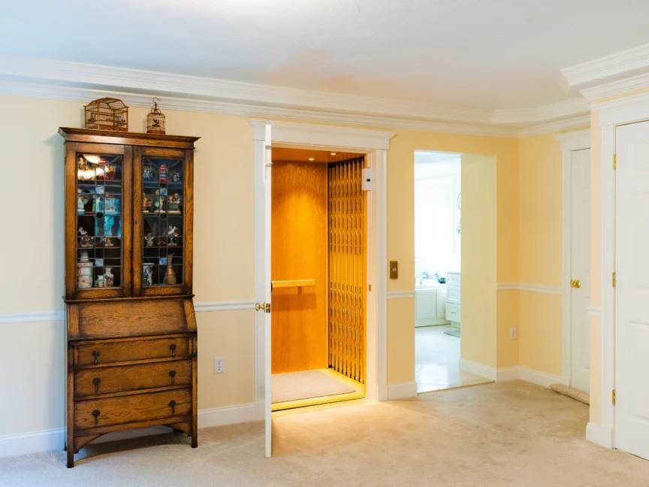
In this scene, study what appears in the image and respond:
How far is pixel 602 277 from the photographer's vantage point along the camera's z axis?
3693 millimetres

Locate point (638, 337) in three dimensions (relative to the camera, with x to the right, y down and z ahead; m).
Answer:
(1.98, 0.59, 3.52)

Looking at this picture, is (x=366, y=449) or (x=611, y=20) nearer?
(x=611, y=20)

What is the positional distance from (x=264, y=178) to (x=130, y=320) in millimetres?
1243

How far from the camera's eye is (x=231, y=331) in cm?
418

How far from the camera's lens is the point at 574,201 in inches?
193

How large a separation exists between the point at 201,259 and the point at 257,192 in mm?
656

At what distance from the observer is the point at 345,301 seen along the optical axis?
534cm

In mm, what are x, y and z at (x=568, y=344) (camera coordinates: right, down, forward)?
(2154, 893, 4945)

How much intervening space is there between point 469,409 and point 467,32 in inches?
113

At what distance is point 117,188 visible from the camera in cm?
357

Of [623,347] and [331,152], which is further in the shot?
[331,152]

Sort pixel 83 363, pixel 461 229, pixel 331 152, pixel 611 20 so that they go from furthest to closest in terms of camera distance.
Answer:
pixel 461 229
pixel 331 152
pixel 83 363
pixel 611 20

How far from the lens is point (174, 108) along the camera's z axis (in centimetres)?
397

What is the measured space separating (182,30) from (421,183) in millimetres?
6714

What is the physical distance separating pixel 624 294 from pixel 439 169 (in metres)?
5.09

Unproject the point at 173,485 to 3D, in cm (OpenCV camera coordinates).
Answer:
(-83, 134, 309)

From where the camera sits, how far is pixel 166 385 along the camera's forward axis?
11.7ft

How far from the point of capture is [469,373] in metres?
5.56

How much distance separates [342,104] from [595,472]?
3002 mm

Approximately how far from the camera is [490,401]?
4652mm

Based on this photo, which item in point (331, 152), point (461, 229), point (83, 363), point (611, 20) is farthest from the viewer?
point (461, 229)

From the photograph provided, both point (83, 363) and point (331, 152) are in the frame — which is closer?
point (83, 363)
